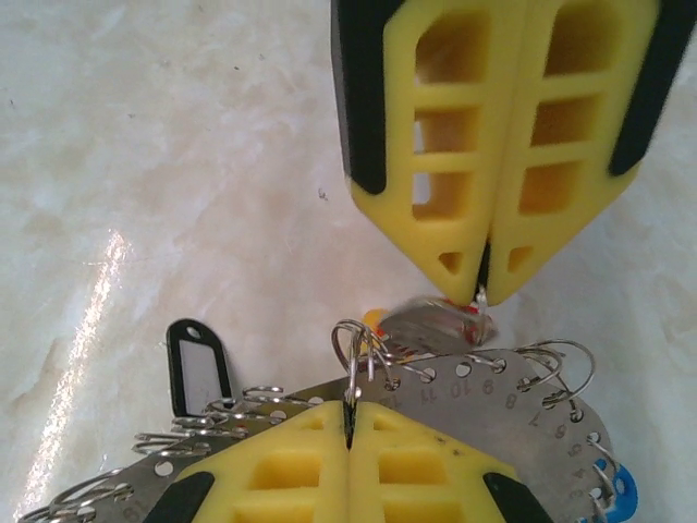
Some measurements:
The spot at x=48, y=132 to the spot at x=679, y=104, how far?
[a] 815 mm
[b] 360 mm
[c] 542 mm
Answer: [b] 360 mm
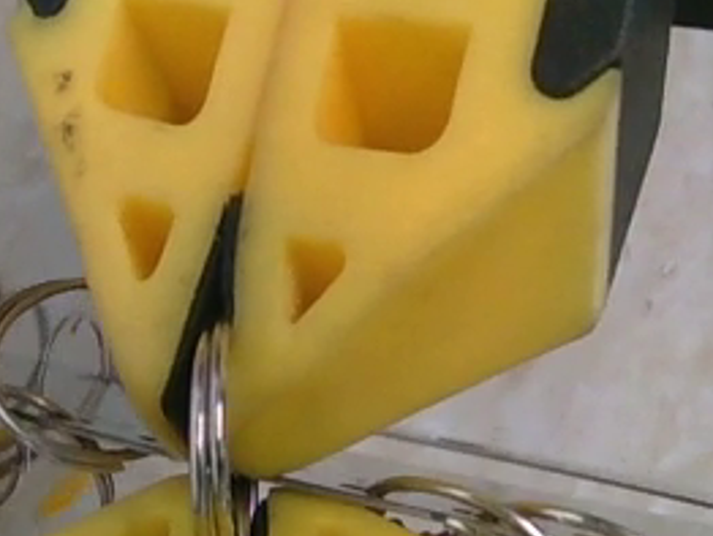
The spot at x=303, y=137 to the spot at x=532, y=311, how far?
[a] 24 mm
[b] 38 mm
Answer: [a] 24 mm
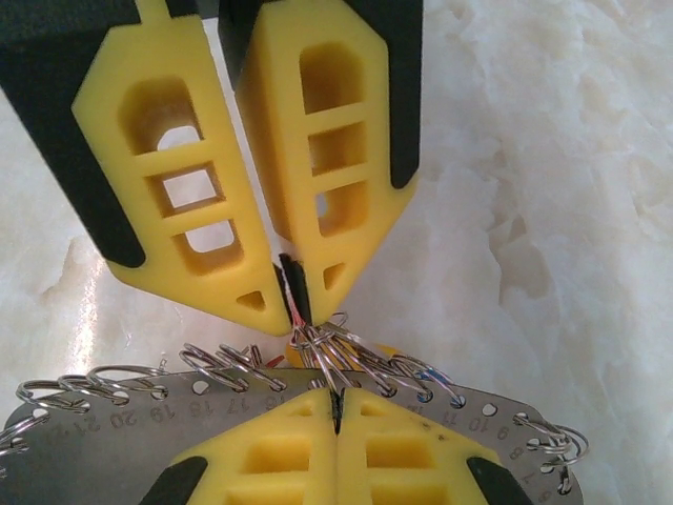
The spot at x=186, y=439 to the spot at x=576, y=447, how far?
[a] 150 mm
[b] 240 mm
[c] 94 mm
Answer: [a] 150 mm
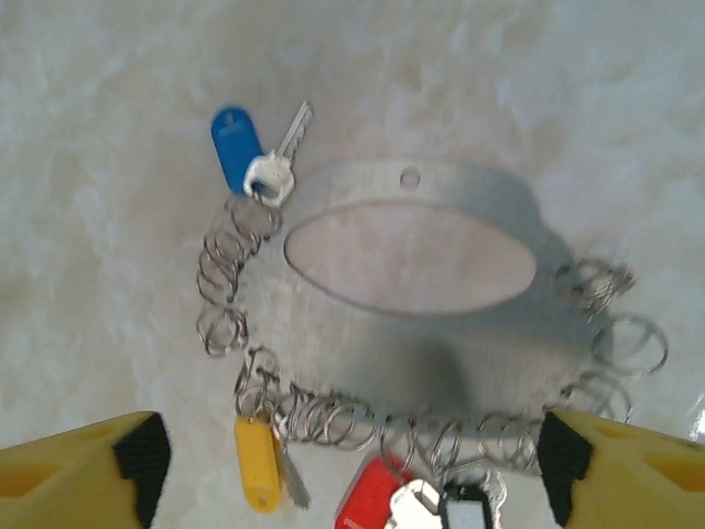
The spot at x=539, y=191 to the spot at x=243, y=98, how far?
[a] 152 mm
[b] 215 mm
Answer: [a] 152 mm
